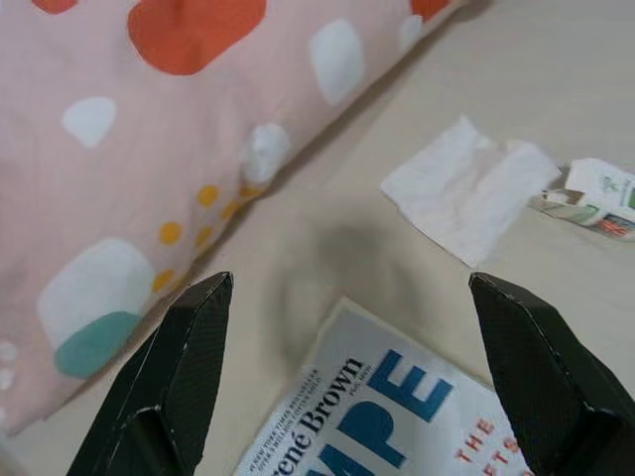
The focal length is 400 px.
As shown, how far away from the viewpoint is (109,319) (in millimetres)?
208

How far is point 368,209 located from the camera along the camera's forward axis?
0.970ft

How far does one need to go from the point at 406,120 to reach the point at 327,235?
4.63 inches

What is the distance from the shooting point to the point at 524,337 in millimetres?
83

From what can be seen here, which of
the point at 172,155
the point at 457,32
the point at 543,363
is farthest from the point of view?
the point at 457,32

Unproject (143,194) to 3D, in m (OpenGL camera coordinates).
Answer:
(-0.084, 0.018, -0.198)

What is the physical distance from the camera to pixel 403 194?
0.982 feet

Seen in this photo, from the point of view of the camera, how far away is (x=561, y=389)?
7.0cm

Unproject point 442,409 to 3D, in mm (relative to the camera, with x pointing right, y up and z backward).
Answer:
(67, -94, -212)

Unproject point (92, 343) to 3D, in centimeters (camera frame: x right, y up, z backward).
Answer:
(-11.7, -5.9, -21.2)

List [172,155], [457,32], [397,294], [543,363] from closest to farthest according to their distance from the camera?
[543,363]
[172,155]
[397,294]
[457,32]

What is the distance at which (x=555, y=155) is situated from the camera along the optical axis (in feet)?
1.029

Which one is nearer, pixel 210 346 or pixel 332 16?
pixel 210 346

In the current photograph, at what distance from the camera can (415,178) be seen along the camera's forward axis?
30.4 cm

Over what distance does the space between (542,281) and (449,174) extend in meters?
0.099

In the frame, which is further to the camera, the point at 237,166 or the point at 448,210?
the point at 448,210

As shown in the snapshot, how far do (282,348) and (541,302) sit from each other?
0.199 meters

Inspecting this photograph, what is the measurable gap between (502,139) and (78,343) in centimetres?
32.0

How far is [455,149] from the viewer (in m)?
0.314

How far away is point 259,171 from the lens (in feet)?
0.728

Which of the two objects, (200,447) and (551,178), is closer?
(200,447)

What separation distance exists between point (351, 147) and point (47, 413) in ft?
0.866

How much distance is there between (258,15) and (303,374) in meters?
0.211
